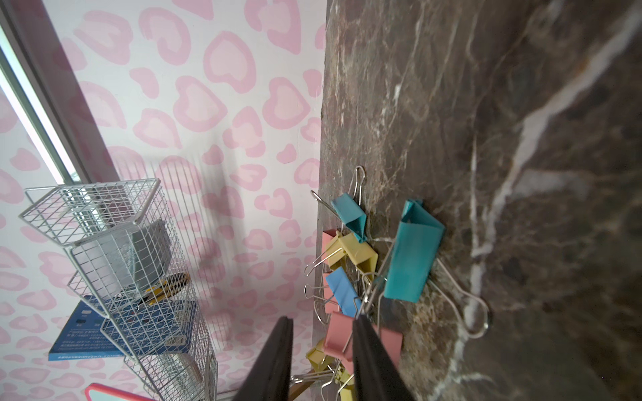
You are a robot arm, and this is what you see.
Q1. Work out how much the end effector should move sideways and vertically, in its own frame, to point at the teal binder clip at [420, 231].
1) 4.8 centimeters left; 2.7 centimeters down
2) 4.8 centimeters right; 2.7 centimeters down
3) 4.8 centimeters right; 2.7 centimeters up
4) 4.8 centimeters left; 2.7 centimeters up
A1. 3

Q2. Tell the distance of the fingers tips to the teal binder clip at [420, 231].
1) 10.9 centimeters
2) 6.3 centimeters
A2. 2

